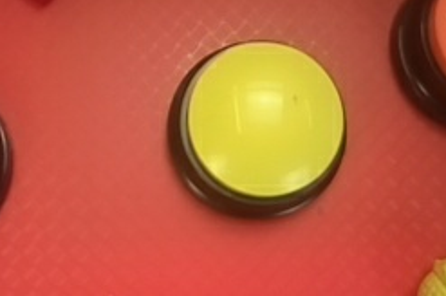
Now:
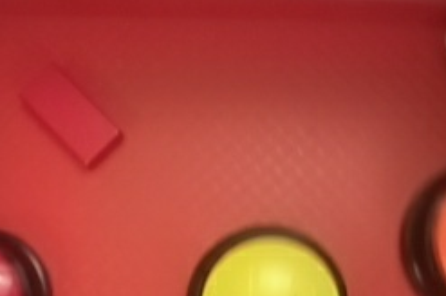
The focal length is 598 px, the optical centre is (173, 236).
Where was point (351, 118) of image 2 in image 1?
out of view
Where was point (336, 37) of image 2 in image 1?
out of view
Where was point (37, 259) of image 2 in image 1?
out of view
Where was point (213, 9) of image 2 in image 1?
out of view
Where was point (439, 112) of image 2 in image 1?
out of view
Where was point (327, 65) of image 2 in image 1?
out of view
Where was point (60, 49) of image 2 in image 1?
out of view
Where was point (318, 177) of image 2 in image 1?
out of view
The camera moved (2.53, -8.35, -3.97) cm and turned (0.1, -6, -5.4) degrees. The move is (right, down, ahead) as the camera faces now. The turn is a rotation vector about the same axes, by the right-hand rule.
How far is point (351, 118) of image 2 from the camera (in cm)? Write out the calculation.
In image 1: out of view, so can't triangulate
Estimated depth ≈ 33.6 cm
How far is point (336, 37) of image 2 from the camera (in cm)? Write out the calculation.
In image 1: out of view, so can't triangulate
Estimated depth ≈ 34.1 cm
